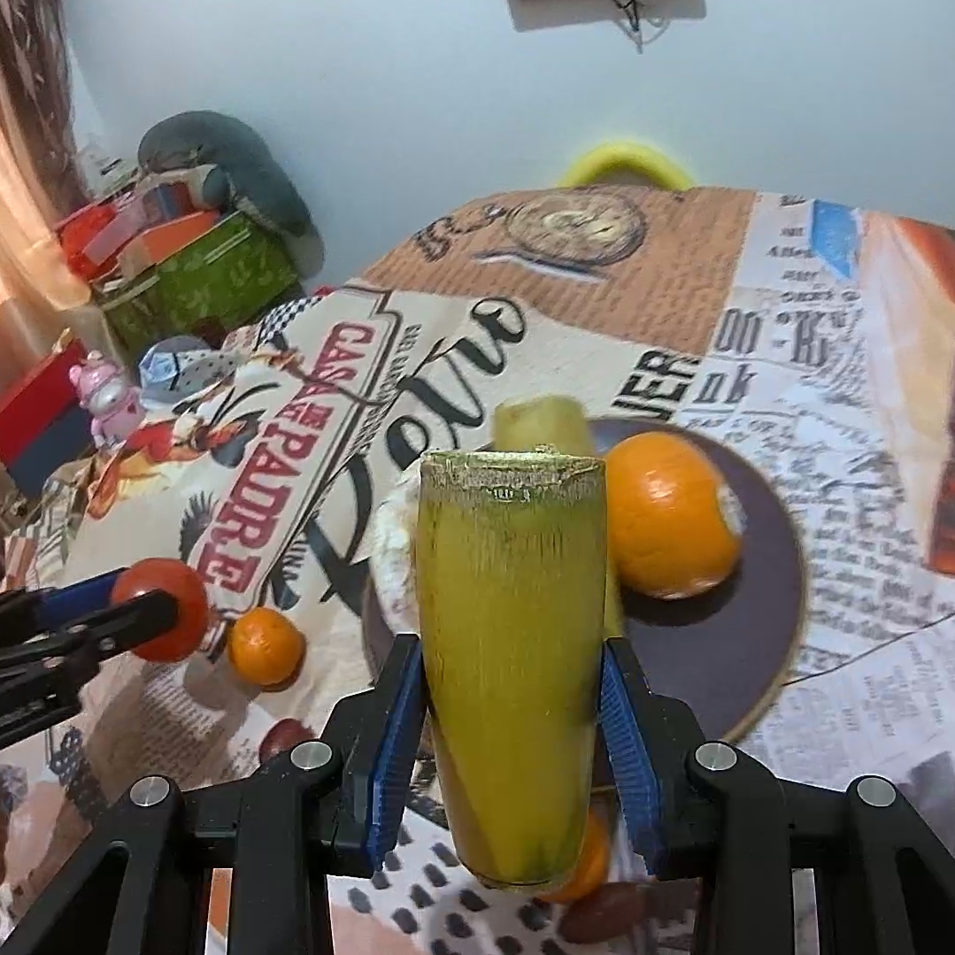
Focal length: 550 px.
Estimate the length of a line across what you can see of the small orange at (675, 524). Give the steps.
True span ≈ 6.2 cm
Opposite edges: (671, 433), (679, 597)
Span in the image = √((679 − 671)² + (597 − 433)²) = 164 px
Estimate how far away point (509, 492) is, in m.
0.09
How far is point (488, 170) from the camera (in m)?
1.13
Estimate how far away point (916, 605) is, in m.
0.19
